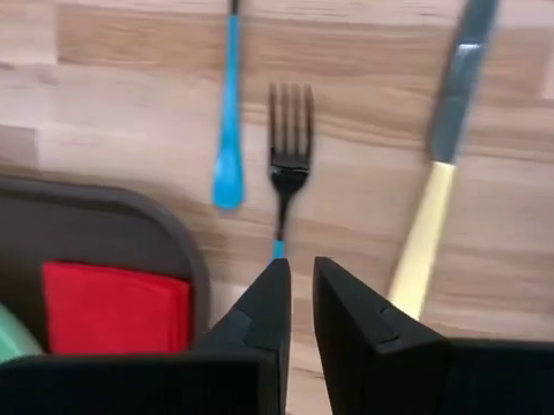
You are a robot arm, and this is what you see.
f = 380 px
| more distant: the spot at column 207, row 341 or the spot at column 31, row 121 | spot at column 31, row 121 |
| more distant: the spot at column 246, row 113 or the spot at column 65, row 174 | spot at column 65, row 174 |
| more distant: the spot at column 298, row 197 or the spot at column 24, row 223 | spot at column 24, row 223 |
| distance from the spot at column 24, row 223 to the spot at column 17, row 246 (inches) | 0.8 |
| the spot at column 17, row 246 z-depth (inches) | 10.9 |
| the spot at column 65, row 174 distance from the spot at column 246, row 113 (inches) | 5.5 |
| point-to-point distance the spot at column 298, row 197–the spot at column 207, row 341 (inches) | 6.6 |
